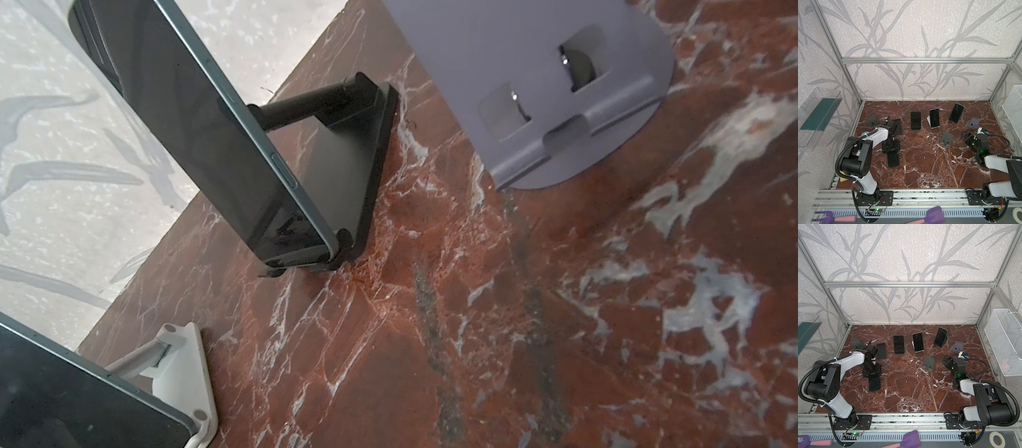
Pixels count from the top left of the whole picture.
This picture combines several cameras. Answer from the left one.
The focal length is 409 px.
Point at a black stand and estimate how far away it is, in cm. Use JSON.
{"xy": [351, 166], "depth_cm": 25.9}
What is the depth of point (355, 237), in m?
0.233
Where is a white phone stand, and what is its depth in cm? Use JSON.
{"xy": [189, 379], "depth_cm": 30.4}
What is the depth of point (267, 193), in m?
0.204
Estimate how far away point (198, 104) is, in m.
0.183
